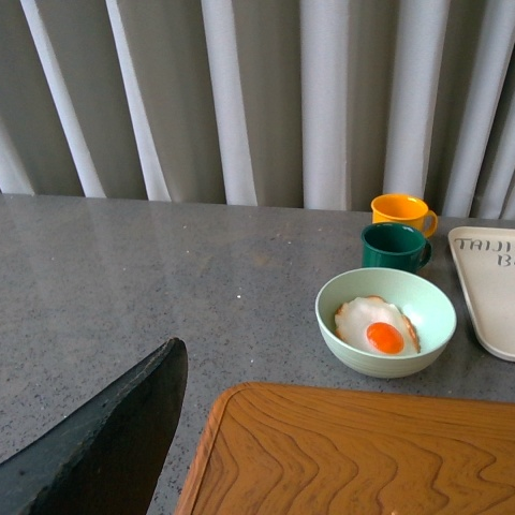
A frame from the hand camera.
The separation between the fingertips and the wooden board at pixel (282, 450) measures 25 cm.
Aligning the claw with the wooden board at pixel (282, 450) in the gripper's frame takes 3 cm to the left and 21 cm down.
